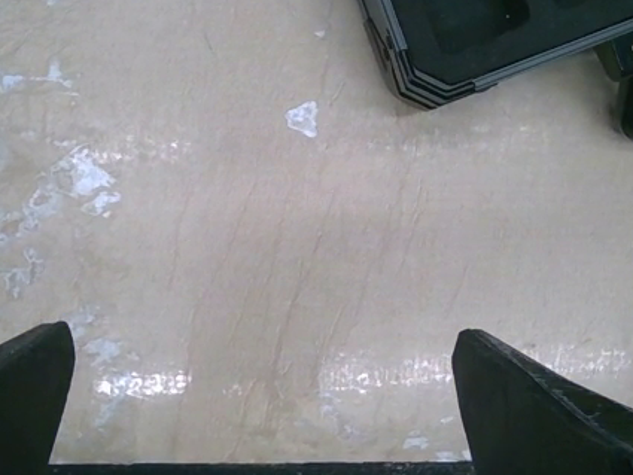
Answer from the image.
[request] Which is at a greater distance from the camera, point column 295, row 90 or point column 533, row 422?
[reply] point column 295, row 90
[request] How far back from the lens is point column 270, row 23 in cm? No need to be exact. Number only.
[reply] 31
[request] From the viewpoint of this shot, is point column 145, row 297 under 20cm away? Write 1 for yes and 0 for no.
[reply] 0
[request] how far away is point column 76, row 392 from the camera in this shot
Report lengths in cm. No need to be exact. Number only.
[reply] 33
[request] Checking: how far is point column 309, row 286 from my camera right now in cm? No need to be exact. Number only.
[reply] 33
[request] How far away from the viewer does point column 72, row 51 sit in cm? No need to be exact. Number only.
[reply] 31
